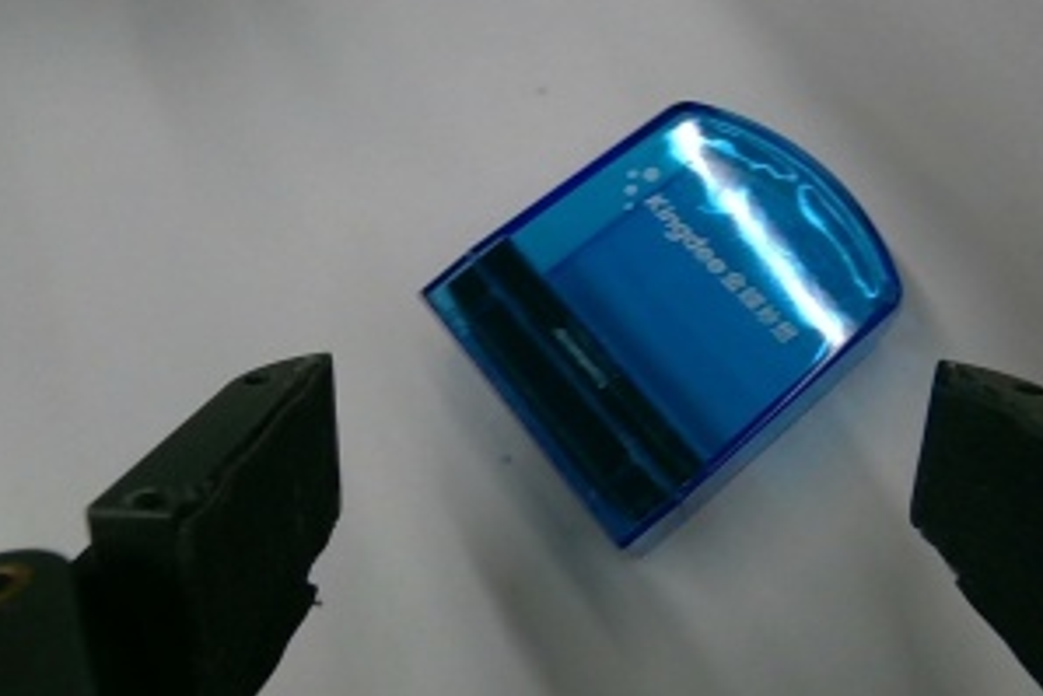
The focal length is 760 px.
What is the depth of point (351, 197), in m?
0.153
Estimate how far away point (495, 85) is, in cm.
15.5
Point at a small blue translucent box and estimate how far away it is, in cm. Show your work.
Location: (670, 306)
Edge pixels: (526, 423), (836, 183)
Apparent size = sqrt((836 - 526)**2 + (423 - 183)**2) = 392 px
True size ~ 5.8 cm
Depth = focal length * true size / apparent size = 760 * 5.8 / 392 = 11.2 cm
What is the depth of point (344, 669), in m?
0.123
